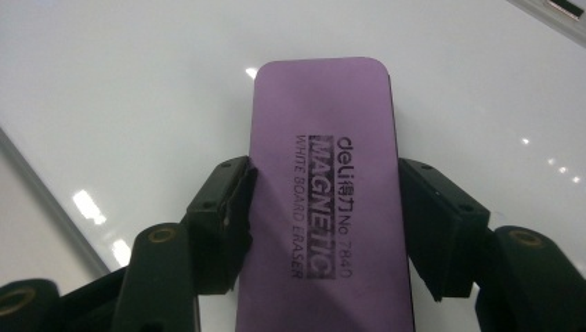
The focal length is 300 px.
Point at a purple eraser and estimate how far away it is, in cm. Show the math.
Location: (324, 275)
Edges: (254, 195), (398, 195)
Size in the image = 398 − 254 = 144 px
Actual size ≈ 4.1 cm
Distance = focal length × actual size / size in the image = 300 × 4.1 / 144 = 8.5 cm
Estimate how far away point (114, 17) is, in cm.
16.1
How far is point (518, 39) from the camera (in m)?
0.15
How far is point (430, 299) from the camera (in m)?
0.11
